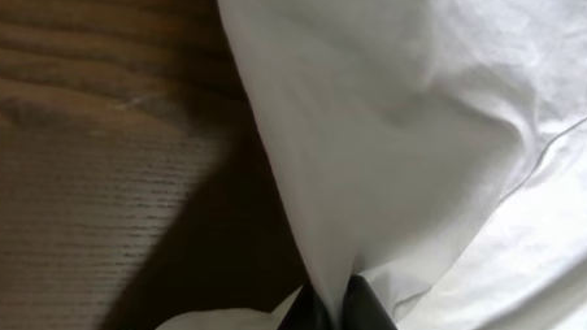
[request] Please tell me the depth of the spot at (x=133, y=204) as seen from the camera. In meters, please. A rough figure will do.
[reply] 0.18 m
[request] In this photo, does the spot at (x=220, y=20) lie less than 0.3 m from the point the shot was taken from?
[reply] Yes
